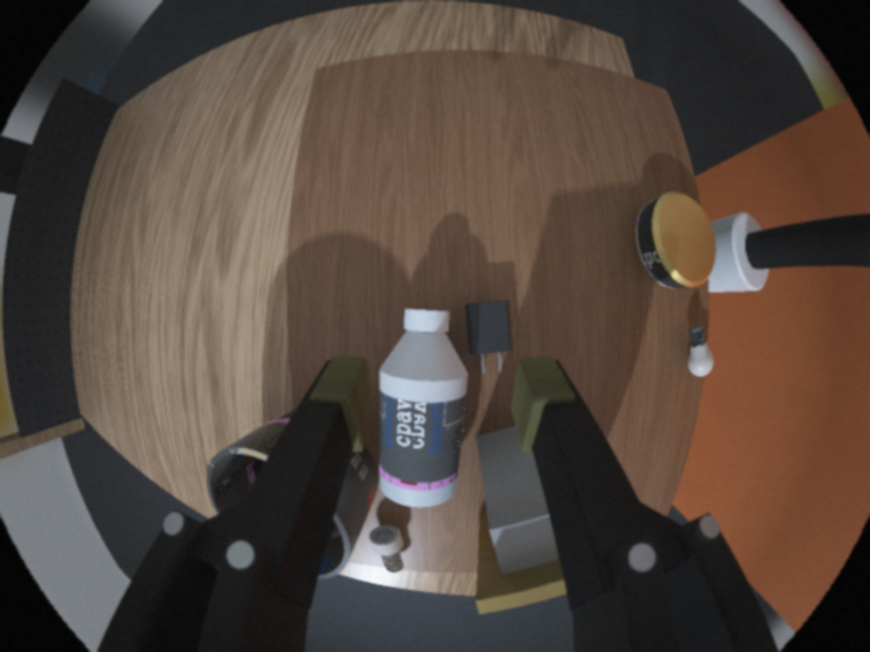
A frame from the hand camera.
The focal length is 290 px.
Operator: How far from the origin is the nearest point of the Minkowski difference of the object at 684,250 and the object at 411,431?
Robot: 175 millimetres.
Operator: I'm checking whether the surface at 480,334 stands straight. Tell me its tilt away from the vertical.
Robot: 89 deg.
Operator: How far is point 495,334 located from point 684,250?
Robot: 180 millimetres.
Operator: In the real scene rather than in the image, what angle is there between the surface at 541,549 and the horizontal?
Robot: 0 deg.
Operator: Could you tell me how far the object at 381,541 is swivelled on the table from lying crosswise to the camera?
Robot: 83 deg.
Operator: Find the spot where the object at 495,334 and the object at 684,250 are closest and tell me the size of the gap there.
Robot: 132 millimetres.
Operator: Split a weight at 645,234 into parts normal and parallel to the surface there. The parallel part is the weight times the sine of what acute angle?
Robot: 90 deg.
